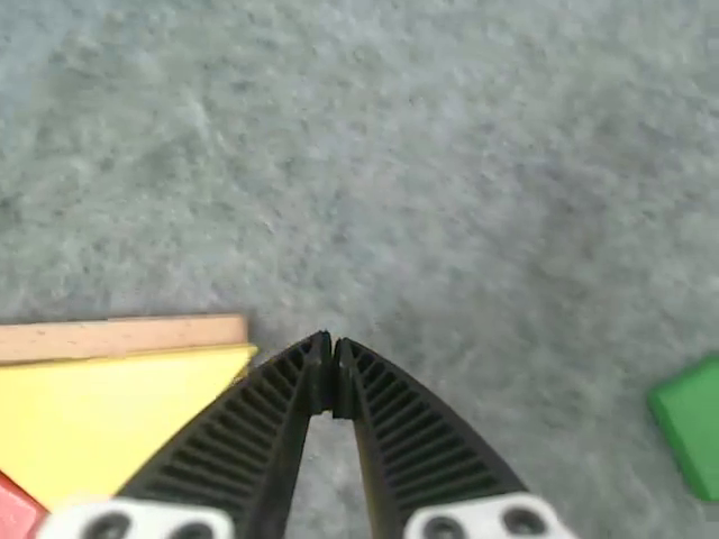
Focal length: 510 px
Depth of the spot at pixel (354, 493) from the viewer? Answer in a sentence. The estimated depth of the spot at pixel (354, 493) from the camera is 15.6 cm.
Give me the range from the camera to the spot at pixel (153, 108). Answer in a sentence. The spot at pixel (153, 108) has a depth from the camera of 16.5 cm.
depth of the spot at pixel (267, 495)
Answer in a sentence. The spot at pixel (267, 495) has a depth from the camera of 8.4 cm.
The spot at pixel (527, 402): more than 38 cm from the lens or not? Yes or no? No
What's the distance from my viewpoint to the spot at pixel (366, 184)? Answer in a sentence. The distance between the lens and the spot at pixel (366, 184) is 16.8 cm.
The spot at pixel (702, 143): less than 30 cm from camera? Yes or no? Yes
